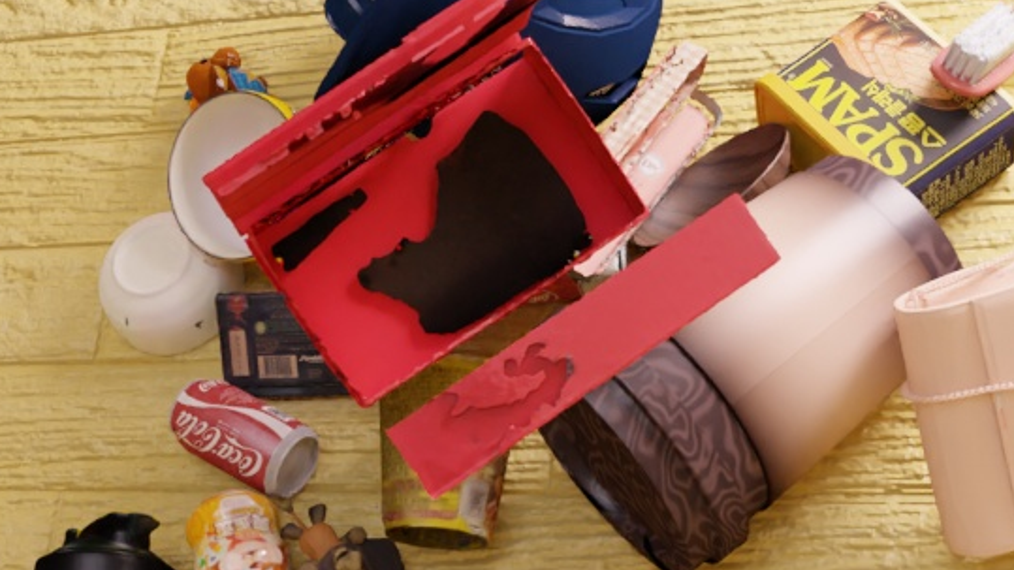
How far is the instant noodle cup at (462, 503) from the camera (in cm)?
108.4
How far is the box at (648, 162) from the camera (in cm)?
112.2
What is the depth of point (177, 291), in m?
1.212
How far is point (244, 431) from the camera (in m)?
1.130
